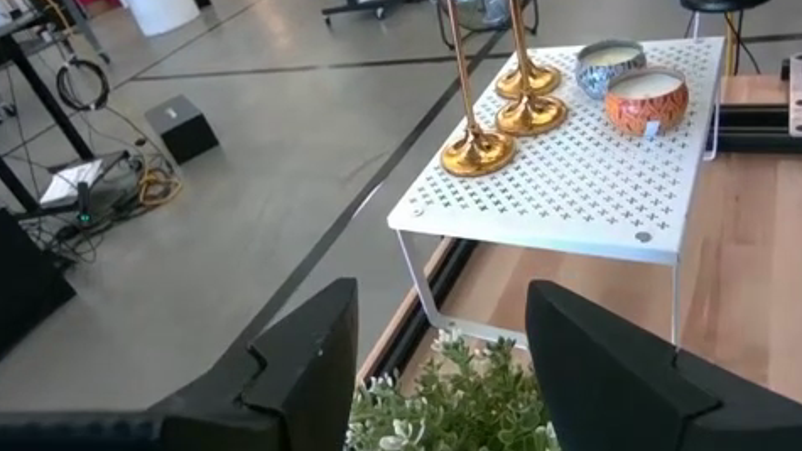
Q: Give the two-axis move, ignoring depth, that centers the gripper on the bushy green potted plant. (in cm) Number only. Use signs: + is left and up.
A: -1.6, -13.7
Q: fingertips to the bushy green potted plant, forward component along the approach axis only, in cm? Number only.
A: 10.6
